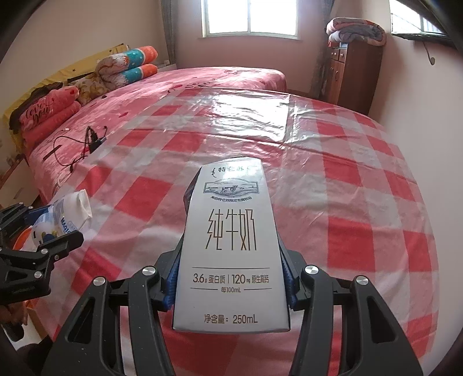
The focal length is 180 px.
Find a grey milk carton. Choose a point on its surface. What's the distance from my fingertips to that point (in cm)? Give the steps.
Where the fingertips would meet: at (234, 240), depth ≈ 12.9 cm
Grey milk carton: at (231, 248), depth ≈ 9.2 cm
Ahead = object depth - fingertip depth = 9.2 - 12.9 = -3.7 cm
Right of the fingertips ≈ -0.2 cm
Down from the fingertips ≈ -0.6 cm
Distance = √(ahead² + right² + down²) = √((-3.7)² + (-0.2)² + (-0.6)²) = 3.8 cm
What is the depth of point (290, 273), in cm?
7.8
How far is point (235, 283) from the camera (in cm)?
7.8
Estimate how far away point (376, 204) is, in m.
0.167
